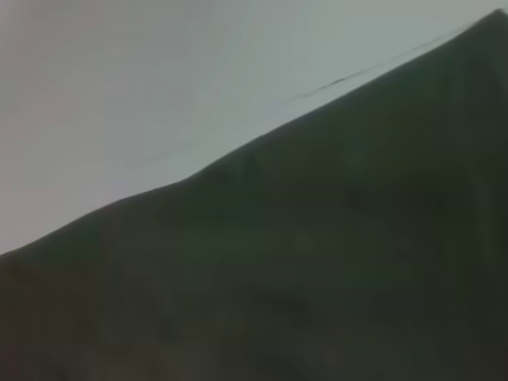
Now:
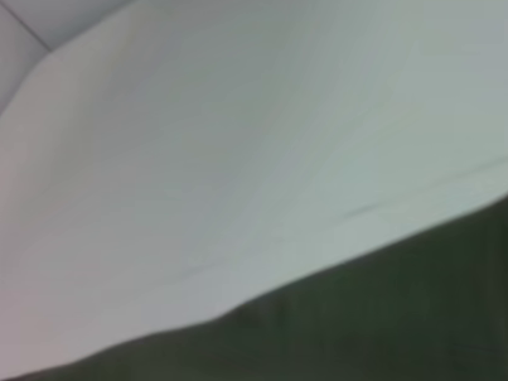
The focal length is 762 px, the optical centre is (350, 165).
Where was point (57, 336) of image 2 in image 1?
[31, 212]
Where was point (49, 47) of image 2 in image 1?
out of view
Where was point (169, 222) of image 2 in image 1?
[133, 93]
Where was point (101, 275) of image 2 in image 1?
[69, 151]
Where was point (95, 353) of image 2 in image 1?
[69, 226]
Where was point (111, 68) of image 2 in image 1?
out of view
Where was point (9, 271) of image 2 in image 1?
out of view
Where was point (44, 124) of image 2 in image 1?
out of view
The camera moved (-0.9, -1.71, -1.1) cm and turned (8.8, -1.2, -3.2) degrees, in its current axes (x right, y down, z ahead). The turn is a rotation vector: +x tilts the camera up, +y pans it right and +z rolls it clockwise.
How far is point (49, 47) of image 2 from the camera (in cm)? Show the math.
In image 1: out of view, so can't triangulate
Depth by eye ≈ 118.5 cm
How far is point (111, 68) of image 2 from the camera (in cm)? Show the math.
In image 1: out of view, so can't triangulate
Depth by eye ≈ 93.2 cm
